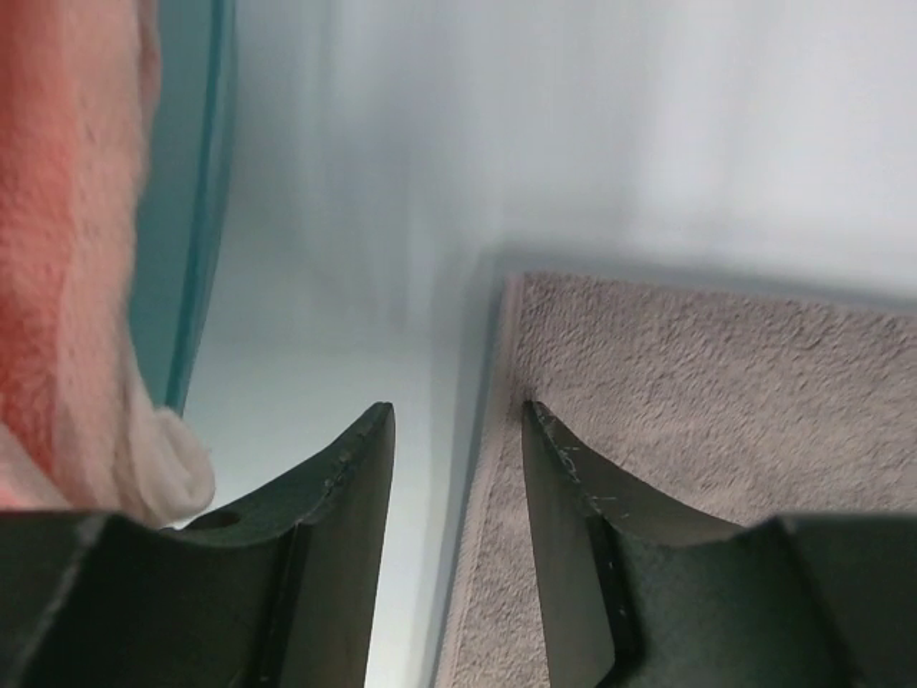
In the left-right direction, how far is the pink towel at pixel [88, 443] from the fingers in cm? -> 4.6 cm to the left
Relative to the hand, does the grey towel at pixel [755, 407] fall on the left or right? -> right
